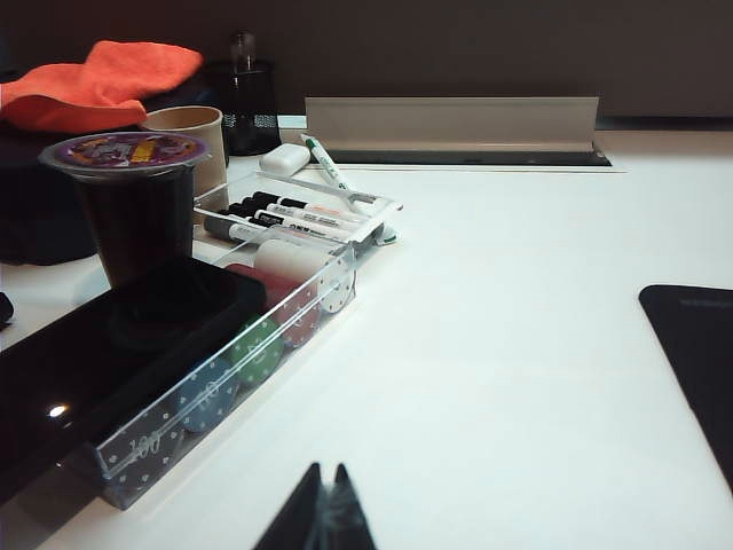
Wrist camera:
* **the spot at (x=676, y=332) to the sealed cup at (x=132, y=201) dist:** 339mm.
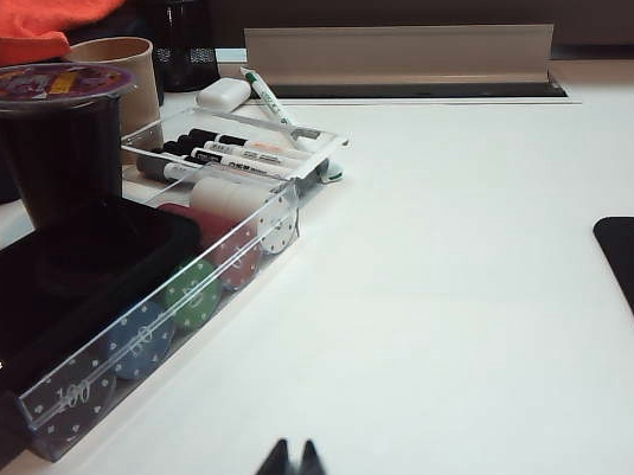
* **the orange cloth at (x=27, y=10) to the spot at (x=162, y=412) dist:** 409mm.
